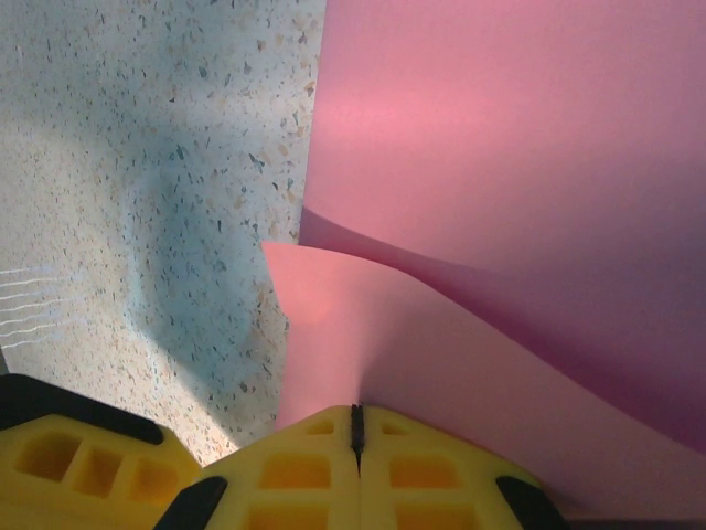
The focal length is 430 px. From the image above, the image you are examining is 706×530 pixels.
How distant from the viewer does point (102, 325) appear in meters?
0.21

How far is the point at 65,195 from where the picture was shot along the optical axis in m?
0.22

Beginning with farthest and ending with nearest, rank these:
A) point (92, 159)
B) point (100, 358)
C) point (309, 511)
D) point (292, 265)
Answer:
1. point (100, 358)
2. point (92, 159)
3. point (292, 265)
4. point (309, 511)

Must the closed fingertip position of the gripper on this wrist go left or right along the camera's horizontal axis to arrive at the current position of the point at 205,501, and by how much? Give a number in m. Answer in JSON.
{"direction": "left", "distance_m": 0.021}

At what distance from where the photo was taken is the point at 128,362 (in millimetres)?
197

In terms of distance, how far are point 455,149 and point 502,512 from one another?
0.05 meters

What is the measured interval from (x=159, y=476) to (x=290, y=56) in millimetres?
104

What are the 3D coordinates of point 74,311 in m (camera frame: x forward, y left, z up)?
(0.248, 0.162, -0.025)

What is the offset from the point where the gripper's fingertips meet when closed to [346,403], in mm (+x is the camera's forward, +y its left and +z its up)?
(5, 3, 4)

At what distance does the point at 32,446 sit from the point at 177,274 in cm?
6.7

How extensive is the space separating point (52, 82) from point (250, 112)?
169mm

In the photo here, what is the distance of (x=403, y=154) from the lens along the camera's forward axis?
0.08 meters

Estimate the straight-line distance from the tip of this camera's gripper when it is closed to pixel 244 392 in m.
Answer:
0.05

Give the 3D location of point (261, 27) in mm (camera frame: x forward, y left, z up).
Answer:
(99, 21, 56)

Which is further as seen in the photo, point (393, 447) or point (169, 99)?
point (169, 99)

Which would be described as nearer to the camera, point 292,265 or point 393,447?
point 393,447

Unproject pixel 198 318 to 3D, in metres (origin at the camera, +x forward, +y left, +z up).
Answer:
(0.142, 0.052, -0.016)

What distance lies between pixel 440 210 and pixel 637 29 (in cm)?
3.5

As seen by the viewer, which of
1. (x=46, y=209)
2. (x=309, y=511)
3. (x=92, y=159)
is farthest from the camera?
(x=46, y=209)

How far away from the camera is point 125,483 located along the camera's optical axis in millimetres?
98

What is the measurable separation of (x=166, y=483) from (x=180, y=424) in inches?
2.49

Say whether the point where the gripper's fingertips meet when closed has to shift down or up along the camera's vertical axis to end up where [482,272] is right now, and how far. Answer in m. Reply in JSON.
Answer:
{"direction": "up", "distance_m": 0.034}

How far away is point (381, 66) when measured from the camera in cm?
7.8

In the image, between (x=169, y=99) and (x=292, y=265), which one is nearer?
(x=292, y=265)

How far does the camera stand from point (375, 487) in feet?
0.20

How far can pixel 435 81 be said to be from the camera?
71mm

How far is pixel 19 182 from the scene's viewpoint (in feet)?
0.97
